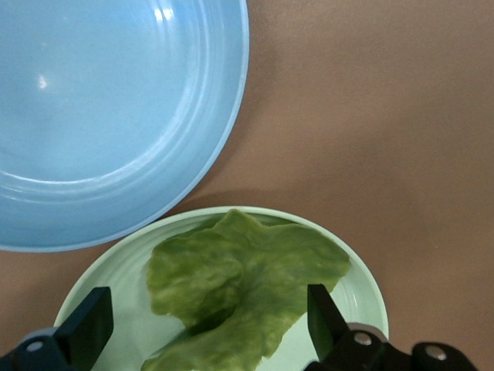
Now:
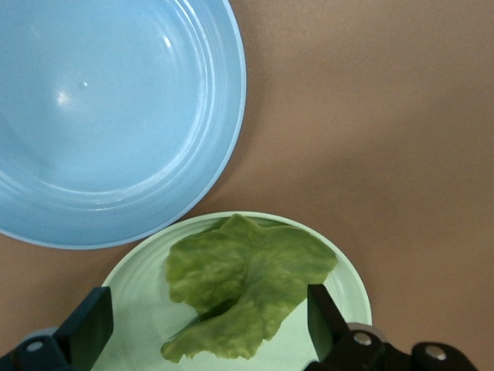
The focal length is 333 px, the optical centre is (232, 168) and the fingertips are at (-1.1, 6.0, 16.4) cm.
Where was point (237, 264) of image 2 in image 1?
[233, 269]
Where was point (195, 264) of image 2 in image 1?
[183, 268]
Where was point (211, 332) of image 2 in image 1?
[201, 350]
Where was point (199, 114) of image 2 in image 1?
[189, 88]
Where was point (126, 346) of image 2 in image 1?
[99, 366]
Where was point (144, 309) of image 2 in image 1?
[121, 322]
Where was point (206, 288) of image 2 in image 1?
[195, 297]
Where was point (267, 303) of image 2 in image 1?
[266, 314]
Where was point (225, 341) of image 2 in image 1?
[218, 359]
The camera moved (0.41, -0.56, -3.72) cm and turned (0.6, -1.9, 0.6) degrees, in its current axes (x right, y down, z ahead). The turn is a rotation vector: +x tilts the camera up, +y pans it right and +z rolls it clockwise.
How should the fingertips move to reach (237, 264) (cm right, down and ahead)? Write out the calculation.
Match in image 1: (233, 269)
Lens distortion: small
With the camera's turn undone = (233, 269) rotated by (-0.6, 1.9, -0.6) degrees = (245, 273)
Disparity in y = 273 − 264 = 9 px, too small to triangulate
Depth by eye ≈ 23.4 cm
Right of the camera = (x − centre x) × depth / focal length = (237 − 232) × 23.4 / 333 = 0.4 cm
Down from the camera = (y − centre y) × depth / focal length = (264 − 168) × 23.4 / 333 = 6.7 cm
Offset = (right, down, depth) − fingertips = (0.4, 6.7, 23.4) − (-1.1, 6.0, 16.4) = (1.5, 0.7, 7.0) cm
Would closing now pinch that exact spot? no
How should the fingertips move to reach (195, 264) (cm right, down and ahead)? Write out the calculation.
Match in image 1: (183, 268)
Lens distortion: small
With the camera's turn undone = (183, 268) rotated by (-0.6, 1.9, -0.6) degrees = (195, 272)
Disparity in y = 272 − 264 = 8 px, too small to triangulate
Depth by eye ≈ 22.7 cm
Right of the camera = (x − centre x) × depth / focal length = (195 − 232) × 22.7 / 333 = -2.5 cm
Down from the camera = (y − centre y) × depth / focal length = (264 − 168) × 22.7 / 333 = 6.5 cm
Offset = (right, down, depth) − fingertips = (-2.5, 6.5, 22.7) − (-1.1, 6.0, 16.4) = (-1.4, 0.5, 6.3) cm
Would closing now pinch that exact spot? no
